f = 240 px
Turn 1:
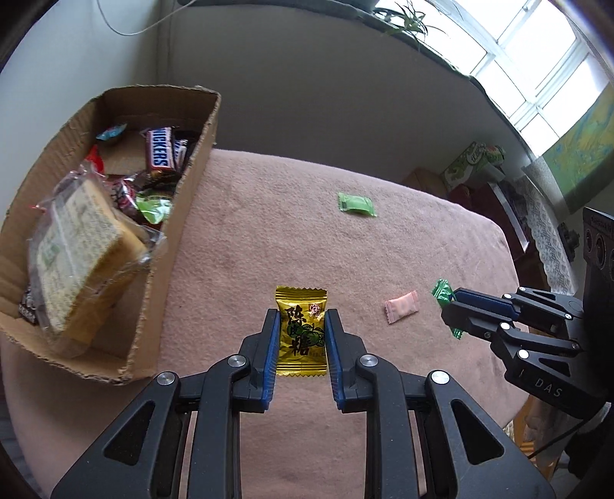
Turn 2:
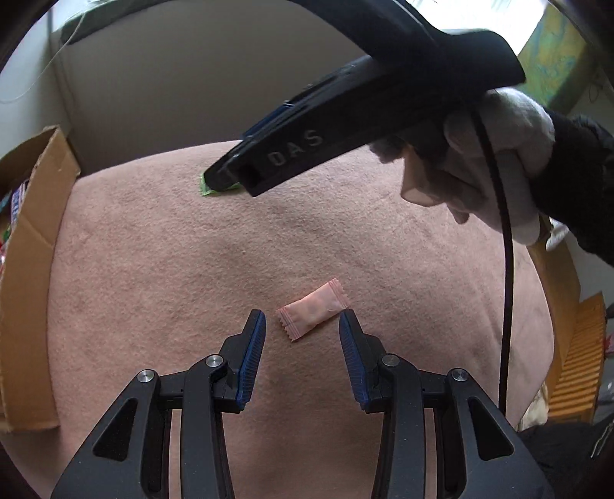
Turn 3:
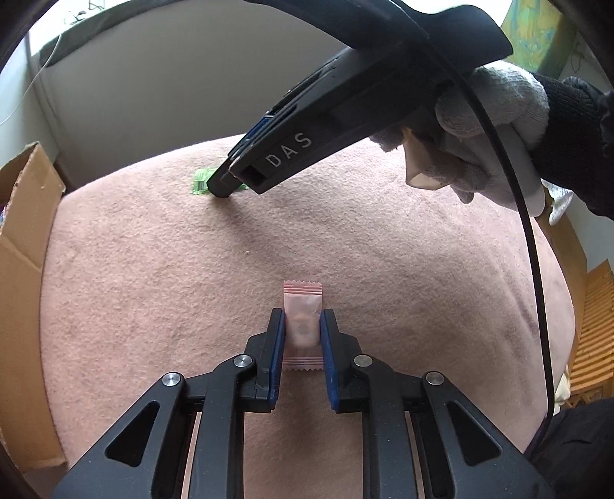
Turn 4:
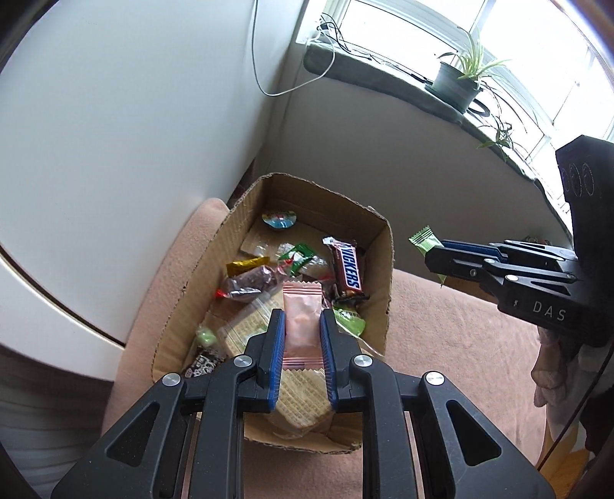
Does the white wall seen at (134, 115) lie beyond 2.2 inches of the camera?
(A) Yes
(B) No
(A)
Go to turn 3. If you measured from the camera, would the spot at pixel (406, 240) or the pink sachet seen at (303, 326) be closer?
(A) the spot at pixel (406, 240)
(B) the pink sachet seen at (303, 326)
(B)
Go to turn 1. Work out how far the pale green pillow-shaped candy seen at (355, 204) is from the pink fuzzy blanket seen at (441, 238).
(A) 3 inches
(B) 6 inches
(B)
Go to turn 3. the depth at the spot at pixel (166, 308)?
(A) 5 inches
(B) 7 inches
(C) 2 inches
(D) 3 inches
(A)
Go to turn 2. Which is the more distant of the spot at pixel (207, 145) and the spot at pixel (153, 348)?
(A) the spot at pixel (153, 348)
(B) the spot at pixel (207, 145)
(B)
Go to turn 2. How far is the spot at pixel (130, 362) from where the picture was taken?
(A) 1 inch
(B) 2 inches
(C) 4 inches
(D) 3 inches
(C)
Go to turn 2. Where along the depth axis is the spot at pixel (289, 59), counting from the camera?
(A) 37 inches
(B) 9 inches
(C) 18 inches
(C)
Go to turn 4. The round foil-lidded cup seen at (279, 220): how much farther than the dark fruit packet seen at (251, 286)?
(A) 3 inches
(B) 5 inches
(A)
